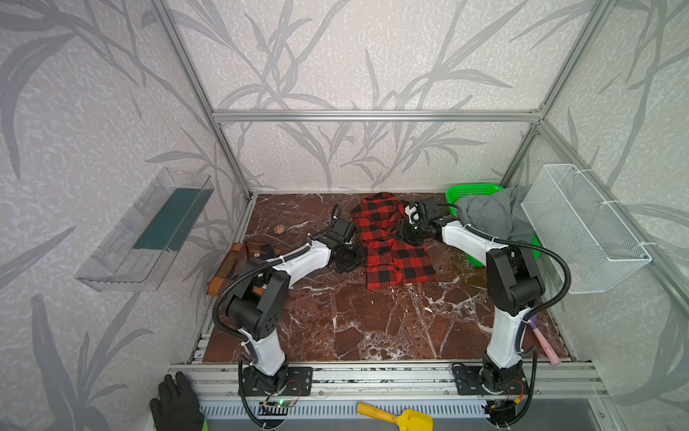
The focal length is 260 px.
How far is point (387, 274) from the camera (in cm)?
92.6
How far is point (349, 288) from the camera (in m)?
0.949
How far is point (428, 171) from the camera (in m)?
1.211
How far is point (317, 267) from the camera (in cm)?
64.6
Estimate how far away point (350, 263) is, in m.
0.834
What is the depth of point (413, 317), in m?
0.881
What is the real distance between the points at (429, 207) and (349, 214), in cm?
44.7
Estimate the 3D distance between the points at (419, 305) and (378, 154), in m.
0.630
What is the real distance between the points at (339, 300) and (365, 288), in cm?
9.9
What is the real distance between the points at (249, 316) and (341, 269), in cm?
39.9
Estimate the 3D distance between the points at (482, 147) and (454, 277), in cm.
55.8
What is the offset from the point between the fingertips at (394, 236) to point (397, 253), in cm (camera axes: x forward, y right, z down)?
0.2, 1.1, 6.4
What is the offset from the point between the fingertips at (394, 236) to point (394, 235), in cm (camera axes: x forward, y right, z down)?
-7.8, -0.8, -0.8
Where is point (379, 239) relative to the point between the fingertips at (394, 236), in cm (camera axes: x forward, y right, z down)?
6.0, -5.2, 1.5
